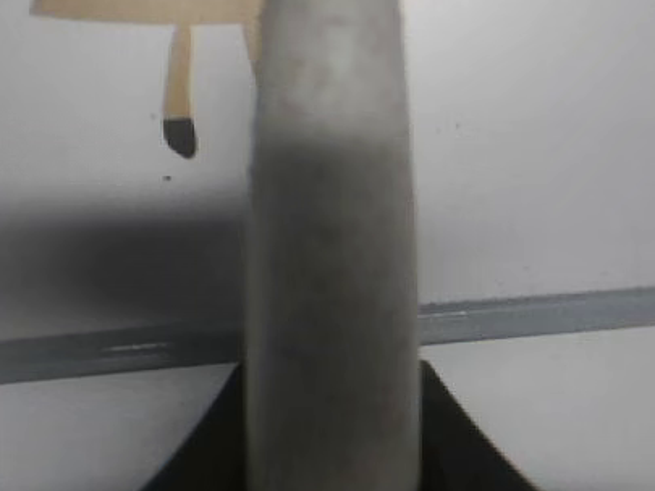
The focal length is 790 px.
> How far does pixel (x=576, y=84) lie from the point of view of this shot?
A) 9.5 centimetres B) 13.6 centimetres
B)
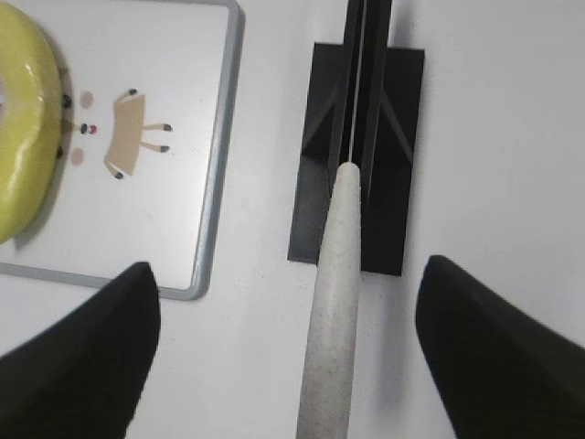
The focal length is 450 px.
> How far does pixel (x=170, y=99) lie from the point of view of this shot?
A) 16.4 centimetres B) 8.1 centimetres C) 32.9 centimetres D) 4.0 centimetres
C)
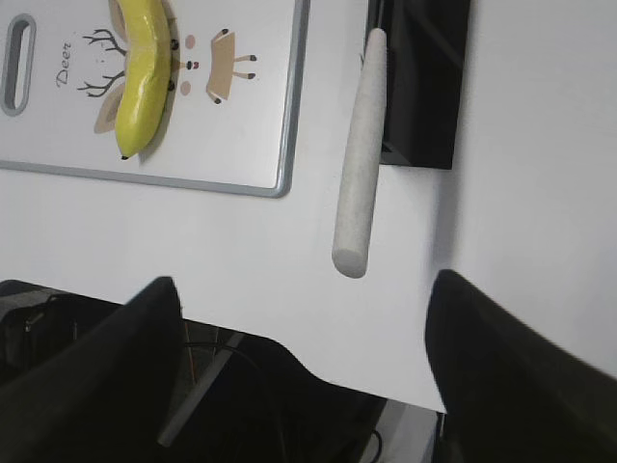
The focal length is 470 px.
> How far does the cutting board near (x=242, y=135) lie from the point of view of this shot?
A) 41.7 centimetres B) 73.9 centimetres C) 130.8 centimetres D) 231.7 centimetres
A)
